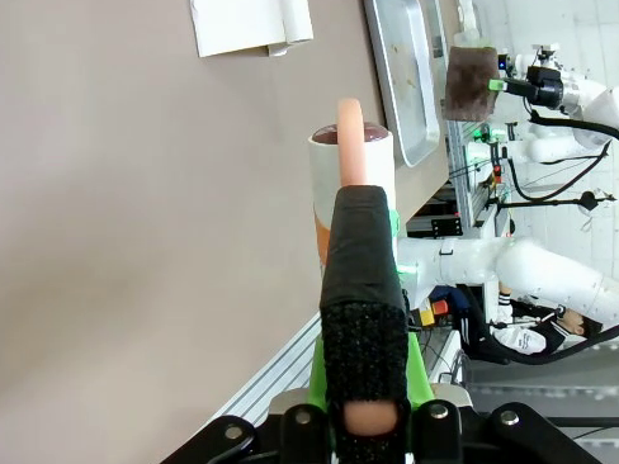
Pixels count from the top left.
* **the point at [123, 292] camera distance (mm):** 348
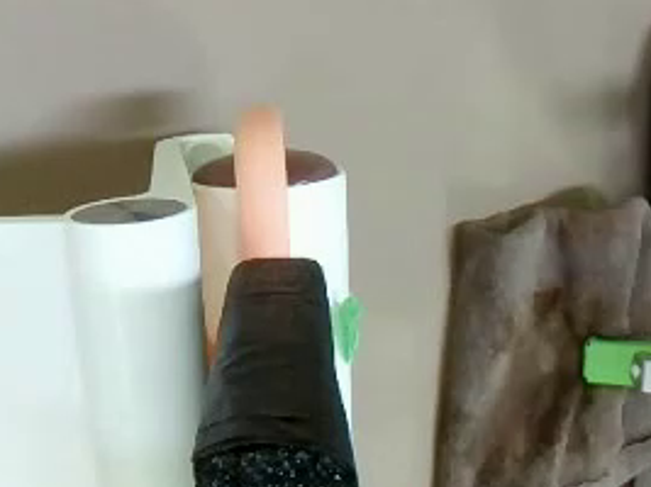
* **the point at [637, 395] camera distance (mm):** 462
